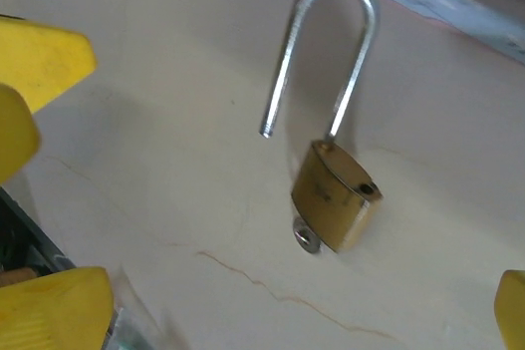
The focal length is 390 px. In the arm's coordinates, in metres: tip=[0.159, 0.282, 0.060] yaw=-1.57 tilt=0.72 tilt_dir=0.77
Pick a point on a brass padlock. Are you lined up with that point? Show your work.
Brass padlock: pixel (335, 193)
Spot straight below the gripper: (379, 248)
Gap right in the image ≈ -0.007 m
Gap up in the image ≈ 0.020 m
Image right, in the arm's axes = (cos(yaw), sin(yaw)) = (cos(-1.57), sin(-1.57)) = (0.001, -1.000)
Image up, in the arm's axes = (-sin(yaw), cos(yaw)) = (1.000, 0.001)
Move = gap right * image right + gap up * image up = -0.007 * (0.001, -1.000) + 0.020 * (1.000, 0.001) = (0.020, 0.007) m
Target = tip + move = (0.159, 0.282) + (0.020, 0.007) = (0.179, 0.289) m
Distance to move = sqrt(0.020^2 + 0.007^2) = 0.021 m
Lined up (within 0.02 m)? 0.021 >= 0.02, so no
